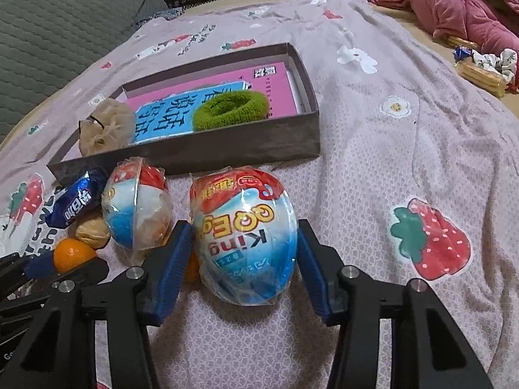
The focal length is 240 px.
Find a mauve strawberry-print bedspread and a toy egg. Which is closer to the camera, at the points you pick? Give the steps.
Mauve strawberry-print bedspread: at (417, 144), depth ≈ 16.7 cm
Toy egg: at (242, 213), depth ≈ 9.9 cm
Compare the depths: 9.9 < 16.7
Closer: toy egg
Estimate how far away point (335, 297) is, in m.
0.07
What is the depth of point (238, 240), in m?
0.09
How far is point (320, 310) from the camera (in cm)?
6.6
